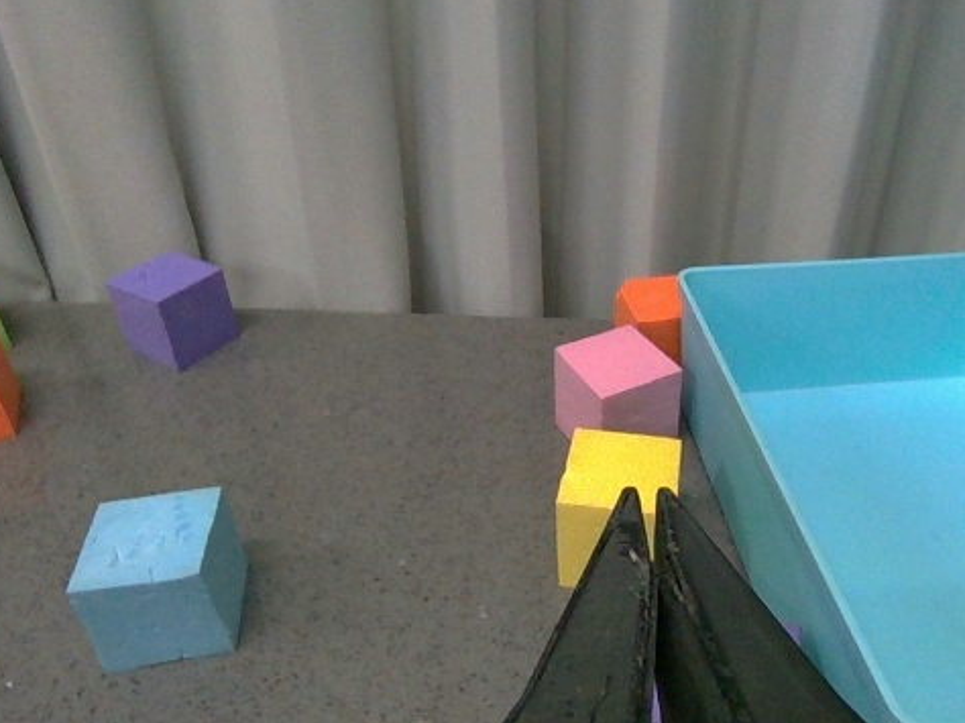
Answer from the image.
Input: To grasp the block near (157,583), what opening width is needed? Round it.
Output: ~8 cm
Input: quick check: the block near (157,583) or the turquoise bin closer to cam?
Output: the block
